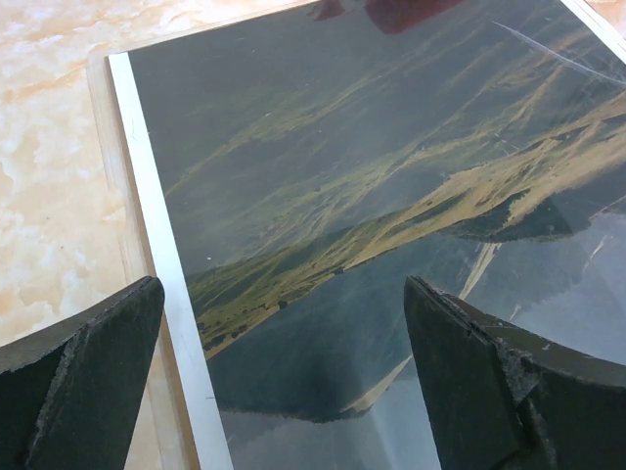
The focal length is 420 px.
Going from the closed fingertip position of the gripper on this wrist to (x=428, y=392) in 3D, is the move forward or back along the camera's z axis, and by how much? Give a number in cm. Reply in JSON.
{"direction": "back", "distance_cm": 2.2}

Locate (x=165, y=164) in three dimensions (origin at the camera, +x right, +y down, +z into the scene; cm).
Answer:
(-8.0, -3.8, 22.4)

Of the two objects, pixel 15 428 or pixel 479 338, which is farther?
pixel 479 338

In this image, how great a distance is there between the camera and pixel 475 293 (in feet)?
0.638

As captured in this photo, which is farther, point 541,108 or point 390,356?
point 541,108

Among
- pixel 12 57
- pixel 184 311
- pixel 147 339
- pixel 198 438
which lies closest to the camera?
pixel 147 339

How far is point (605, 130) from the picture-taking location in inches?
9.38

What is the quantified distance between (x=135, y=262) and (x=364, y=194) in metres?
0.119

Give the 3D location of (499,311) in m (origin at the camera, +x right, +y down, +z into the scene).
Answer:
(0.081, 0.034, 0.191)

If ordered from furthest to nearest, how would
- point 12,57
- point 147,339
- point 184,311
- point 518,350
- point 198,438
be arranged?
point 12,57, point 184,311, point 198,438, point 147,339, point 518,350

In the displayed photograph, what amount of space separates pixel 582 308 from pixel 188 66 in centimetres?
24.9

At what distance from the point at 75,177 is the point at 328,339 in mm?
161

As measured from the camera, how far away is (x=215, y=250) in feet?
0.663

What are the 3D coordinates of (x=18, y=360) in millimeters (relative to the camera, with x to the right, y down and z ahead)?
(-54, 23, 72)

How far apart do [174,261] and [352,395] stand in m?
0.101

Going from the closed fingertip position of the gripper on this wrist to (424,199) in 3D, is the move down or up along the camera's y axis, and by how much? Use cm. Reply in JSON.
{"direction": "up", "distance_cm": 3.7}

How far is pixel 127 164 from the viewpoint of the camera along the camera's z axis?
226mm

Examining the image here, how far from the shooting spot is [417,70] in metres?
0.256

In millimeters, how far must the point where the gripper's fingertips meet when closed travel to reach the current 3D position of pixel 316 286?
48

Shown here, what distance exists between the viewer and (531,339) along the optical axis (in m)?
0.096

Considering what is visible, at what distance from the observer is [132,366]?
11.7 centimetres

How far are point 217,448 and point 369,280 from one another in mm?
95

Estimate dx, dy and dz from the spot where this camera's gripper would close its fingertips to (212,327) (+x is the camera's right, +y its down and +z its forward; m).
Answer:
(-0.034, 0.022, 0.036)

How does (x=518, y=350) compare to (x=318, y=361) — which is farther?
(x=318, y=361)

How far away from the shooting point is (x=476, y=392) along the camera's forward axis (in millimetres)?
96

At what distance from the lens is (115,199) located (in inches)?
8.52

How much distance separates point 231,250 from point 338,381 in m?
0.078
